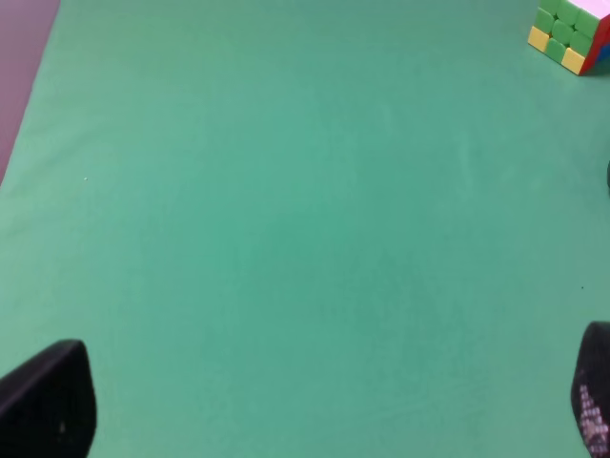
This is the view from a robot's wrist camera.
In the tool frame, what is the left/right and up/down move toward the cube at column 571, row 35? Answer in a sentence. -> For the TCP to aim directly at the cube at column 571, row 35, the required in-plane correction is 7.9 inches to the right and 1.5 inches up.
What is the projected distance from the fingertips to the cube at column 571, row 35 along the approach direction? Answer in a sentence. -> Ignoring sideways offset, the cube at column 571, row 35 is ahead of the fingertips along the gripper's pointing direction by 14.8 inches.
